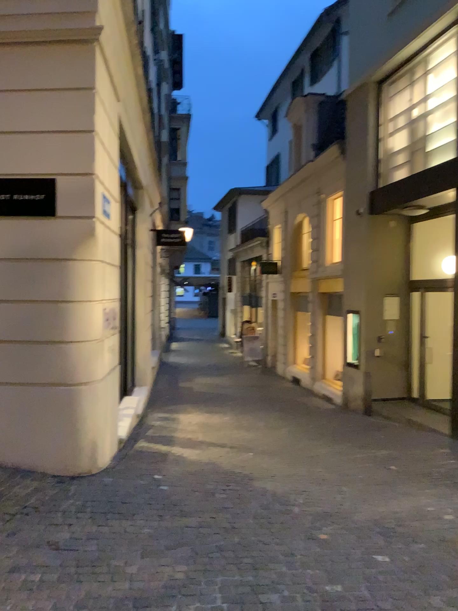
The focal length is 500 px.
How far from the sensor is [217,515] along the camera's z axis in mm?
3832

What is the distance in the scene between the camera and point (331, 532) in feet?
11.9

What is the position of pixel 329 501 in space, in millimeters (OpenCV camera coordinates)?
(868, 1737, 4336)

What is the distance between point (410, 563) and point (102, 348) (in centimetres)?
305

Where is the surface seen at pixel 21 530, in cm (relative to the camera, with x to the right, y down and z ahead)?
(-139, 155, 339)

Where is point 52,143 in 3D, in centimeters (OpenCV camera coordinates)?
(-159, -140, 456)

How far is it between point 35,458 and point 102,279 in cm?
174

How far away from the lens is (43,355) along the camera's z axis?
4.61m

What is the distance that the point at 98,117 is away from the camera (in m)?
4.55

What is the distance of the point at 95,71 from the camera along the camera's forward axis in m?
4.55

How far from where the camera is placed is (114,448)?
4.98 m

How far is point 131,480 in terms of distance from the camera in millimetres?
4387

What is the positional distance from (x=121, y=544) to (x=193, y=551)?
466 mm

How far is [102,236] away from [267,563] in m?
3.01

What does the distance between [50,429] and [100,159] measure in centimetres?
249

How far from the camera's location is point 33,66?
4.55 metres

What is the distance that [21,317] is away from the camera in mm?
4621
